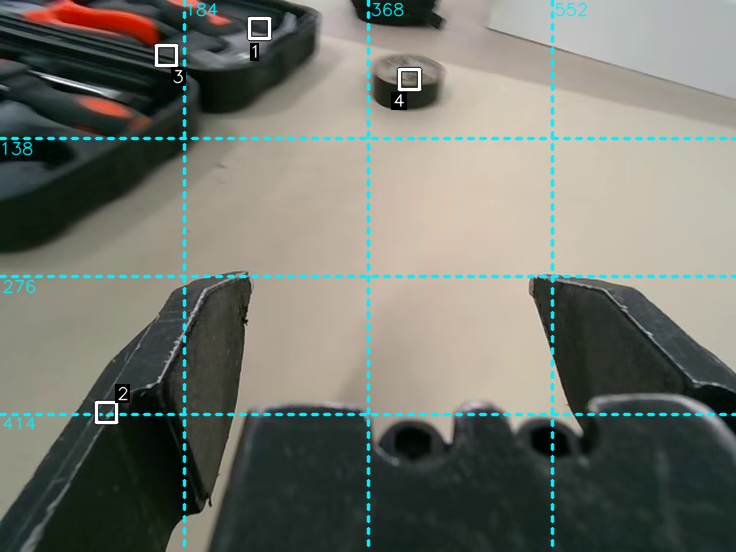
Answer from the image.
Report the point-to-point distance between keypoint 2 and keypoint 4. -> 28.9 centimetres.
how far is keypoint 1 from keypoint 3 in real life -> 8.2 centimetres.
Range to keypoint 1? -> 32.9 centimetres.
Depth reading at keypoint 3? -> 27.8 centimetres.
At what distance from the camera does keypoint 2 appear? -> 5.4 centimetres.
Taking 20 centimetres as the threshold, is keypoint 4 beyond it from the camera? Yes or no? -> Yes.
